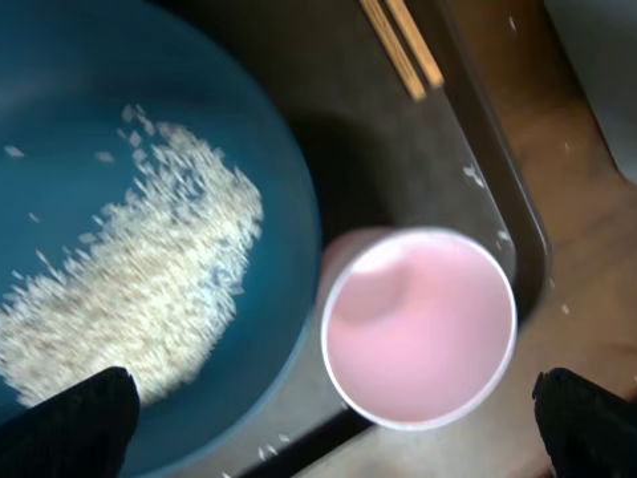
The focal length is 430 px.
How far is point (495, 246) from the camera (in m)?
0.252
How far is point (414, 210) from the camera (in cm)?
23.8
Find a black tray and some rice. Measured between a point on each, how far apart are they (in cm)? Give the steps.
Black tray: at (392, 148), depth ≈ 23.1 cm
Rice: at (133, 311), depth ≈ 21.2 cm
Difference across the image ≈ 15.5 cm
Depth difference = 23.1 - 21.2 = 1.9 cm
Distance = sqrt(difference across the image^2 + depth difference^2) = sqrt(15.5^2 + 1.9^2) = 15.6 cm
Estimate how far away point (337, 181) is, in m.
0.227
